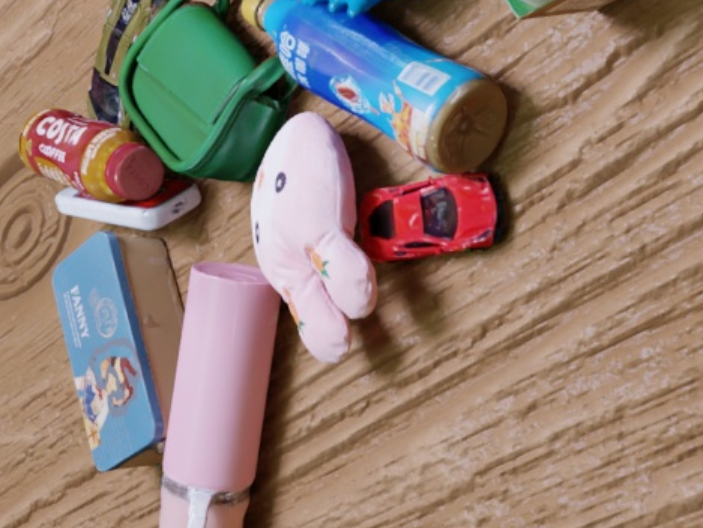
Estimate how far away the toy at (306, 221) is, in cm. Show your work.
Edges: (284, 125), (337, 362)
Real size ≈ 15.7 cm
Apparent size = √((337 - 284)² + (362 - 125)²) = 243 px
Focal length ≈ 1380 px
Depth = focal length · real size / apparent size = 1380 · 15.7 / 243 = 89.2 cm
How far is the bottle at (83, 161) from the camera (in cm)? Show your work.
Edges: (20, 135), (164, 180)
Real size ≈ 11.6 cm
Apparent size = √((164 - 20)² + (180 - 135)²) = 151 px
Depth = focal length · real size / apparent size = 1380 · 11.6 / 151 = 106.0 cm
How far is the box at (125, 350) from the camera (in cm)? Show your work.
Edges: (100, 231), (153, 464)
Real size ≈ 18.2 cm
Apparent size = √((153 - 100)² + (464 - 231)²) = 239 px
Depth = focal length · real size / apparent size = 1380 · 18.2 / 239 = 105.1 cm
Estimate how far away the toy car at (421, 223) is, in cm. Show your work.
Edges: (358, 228), (501, 205)
Real size ≈ 8.9 cm
Apparent size = √((501 - 358)² + (228 - 205)²) = 145 px
Depth = focal length · real size / apparent size = 1380 · 8.9 / 145 = 84.7 cm
